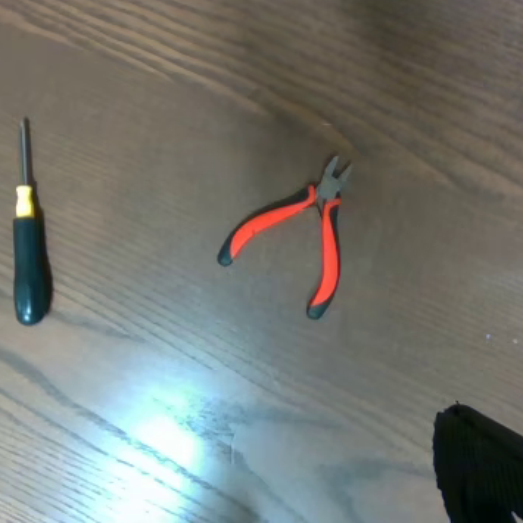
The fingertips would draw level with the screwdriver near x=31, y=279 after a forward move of 8.9 inches.
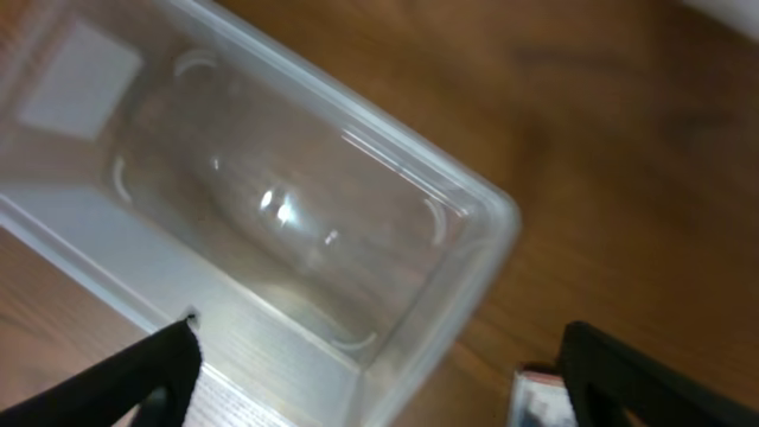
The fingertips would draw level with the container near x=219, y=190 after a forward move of 9.6 inches.
